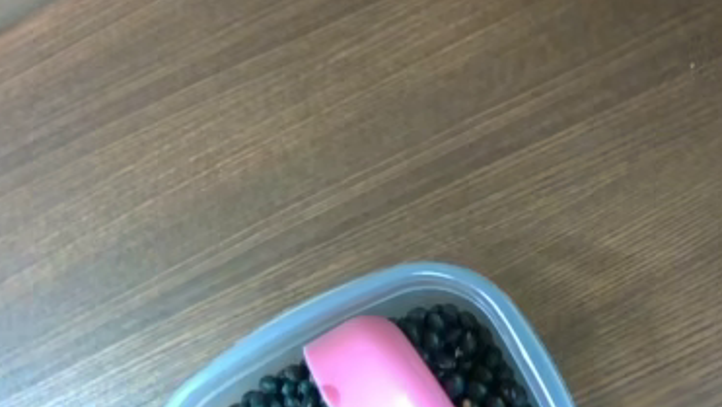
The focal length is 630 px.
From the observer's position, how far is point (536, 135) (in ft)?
1.058

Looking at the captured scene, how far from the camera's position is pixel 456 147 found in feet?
1.088

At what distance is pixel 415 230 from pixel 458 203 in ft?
0.085

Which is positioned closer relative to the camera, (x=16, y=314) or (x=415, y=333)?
(x=415, y=333)

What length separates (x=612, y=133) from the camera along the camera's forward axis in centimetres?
31.3

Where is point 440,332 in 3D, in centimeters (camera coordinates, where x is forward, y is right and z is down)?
(26.1, 3.4, 5.4)

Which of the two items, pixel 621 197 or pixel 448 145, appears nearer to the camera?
pixel 621 197

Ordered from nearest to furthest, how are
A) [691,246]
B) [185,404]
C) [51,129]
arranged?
[185,404]
[691,246]
[51,129]

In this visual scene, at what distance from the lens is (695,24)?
1.044 feet

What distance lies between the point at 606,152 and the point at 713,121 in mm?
54

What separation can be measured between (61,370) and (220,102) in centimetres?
17.4

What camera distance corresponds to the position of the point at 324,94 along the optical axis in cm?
36.1

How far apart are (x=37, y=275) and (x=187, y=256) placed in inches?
3.70

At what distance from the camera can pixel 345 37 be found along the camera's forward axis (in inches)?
14.50

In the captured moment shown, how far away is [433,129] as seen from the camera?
33.8cm

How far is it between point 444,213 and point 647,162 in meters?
0.103

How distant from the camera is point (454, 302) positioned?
10.32 inches

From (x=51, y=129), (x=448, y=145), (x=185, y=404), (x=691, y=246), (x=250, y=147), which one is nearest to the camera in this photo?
(x=185, y=404)

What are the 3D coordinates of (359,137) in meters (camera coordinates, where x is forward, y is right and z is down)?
(0.348, 0.000, -0.036)

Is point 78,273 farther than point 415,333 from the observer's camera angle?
Yes

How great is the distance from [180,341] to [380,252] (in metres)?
0.117

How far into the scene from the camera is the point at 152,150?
37.8cm

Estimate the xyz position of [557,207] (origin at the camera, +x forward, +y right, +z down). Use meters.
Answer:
(0.309, 0.098, 0.002)
